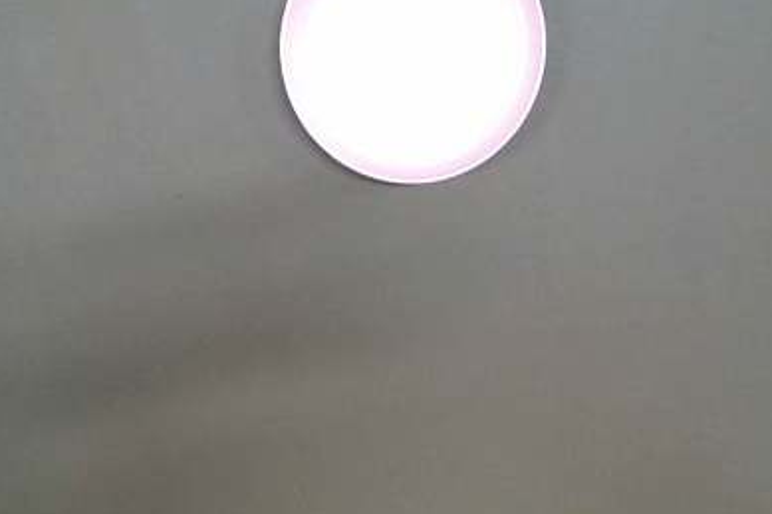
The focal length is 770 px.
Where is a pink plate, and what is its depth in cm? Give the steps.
Pixel: (415, 20)
Endpoints: (280, 46), (544, 46)
Size in the image = 544 - 280 = 264 px
Actual size ≈ 19.6 cm
Distance = focal length · actual size / size in the image = 770 · 19.6 / 264 = 57.2 cm
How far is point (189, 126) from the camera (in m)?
0.600
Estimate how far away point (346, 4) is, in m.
0.568
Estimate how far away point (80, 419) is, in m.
0.668
